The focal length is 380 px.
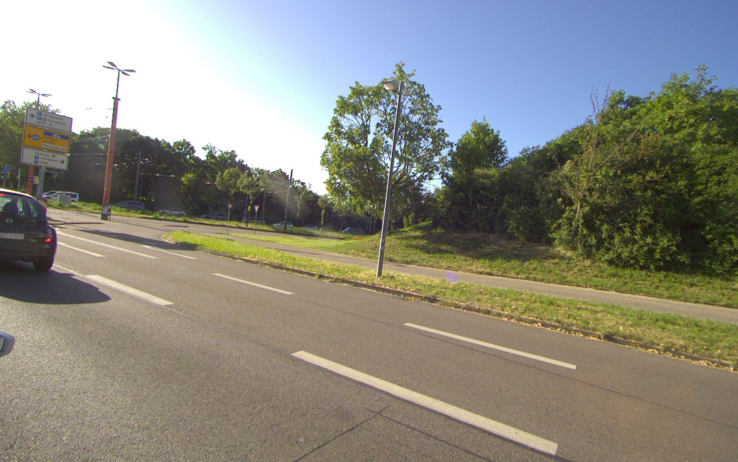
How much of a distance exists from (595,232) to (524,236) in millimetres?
3204

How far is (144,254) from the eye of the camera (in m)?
13.1

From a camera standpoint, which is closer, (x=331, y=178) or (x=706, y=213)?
(x=706, y=213)

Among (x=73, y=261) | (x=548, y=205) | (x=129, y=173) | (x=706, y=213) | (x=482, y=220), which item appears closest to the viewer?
(x=73, y=261)

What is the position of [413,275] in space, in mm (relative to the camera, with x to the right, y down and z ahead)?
(1567, 1205, 14035)

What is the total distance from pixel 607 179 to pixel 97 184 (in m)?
76.0

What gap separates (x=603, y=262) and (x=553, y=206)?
411 centimetres

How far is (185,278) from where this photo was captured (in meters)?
9.29

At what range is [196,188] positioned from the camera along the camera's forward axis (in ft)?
247

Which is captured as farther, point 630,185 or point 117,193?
point 117,193

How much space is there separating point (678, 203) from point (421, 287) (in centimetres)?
1256

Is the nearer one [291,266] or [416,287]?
[416,287]

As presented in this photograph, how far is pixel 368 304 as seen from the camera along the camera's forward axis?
8891 mm

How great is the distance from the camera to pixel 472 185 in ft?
75.8

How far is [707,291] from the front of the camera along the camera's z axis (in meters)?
13.4

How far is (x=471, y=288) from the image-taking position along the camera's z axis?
11.6m

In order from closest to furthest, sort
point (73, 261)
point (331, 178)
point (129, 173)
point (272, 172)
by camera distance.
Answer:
1. point (73, 261)
2. point (331, 178)
3. point (129, 173)
4. point (272, 172)

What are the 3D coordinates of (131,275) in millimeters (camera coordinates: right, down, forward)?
(-5483, 759, 8696)

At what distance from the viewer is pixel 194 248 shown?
16703mm

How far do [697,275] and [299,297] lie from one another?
15434mm

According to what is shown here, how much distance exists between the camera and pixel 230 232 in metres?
40.4

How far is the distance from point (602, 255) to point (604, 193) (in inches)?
133

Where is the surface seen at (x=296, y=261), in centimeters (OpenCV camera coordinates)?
(-280, 76, 1442)
